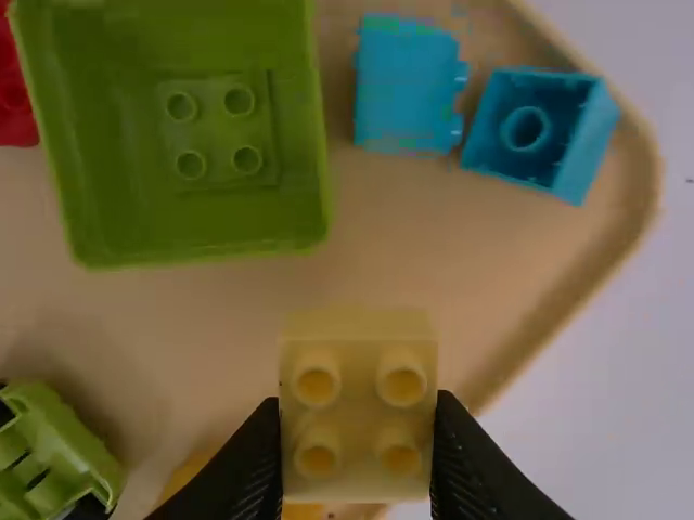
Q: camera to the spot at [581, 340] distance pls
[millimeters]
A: Approximately 163 millimeters.
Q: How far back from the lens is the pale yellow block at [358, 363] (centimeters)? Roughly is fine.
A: Approximately 9 centimeters.
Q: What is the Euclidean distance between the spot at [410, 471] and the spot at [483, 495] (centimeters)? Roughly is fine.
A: Approximately 4 centimeters.
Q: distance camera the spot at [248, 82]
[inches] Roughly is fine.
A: Approximately 5 inches.
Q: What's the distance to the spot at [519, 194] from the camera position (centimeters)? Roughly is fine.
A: Approximately 15 centimeters.
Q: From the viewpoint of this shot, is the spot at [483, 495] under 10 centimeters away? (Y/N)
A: Y.
